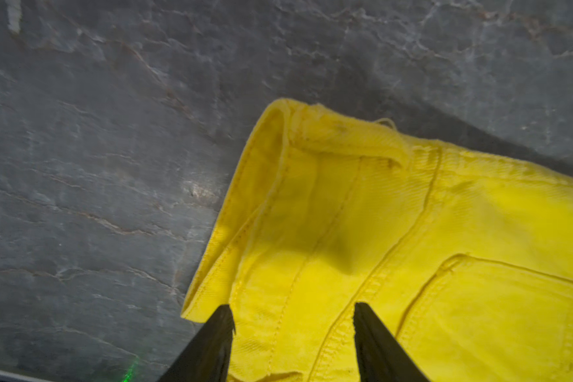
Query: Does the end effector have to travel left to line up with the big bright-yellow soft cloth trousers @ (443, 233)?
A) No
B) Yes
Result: A) No
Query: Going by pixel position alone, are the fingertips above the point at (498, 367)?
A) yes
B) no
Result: A) yes
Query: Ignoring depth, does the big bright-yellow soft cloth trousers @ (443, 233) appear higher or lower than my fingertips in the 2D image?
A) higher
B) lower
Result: A) higher
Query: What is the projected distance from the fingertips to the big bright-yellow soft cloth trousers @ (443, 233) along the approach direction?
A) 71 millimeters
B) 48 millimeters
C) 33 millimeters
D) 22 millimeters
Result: C) 33 millimeters
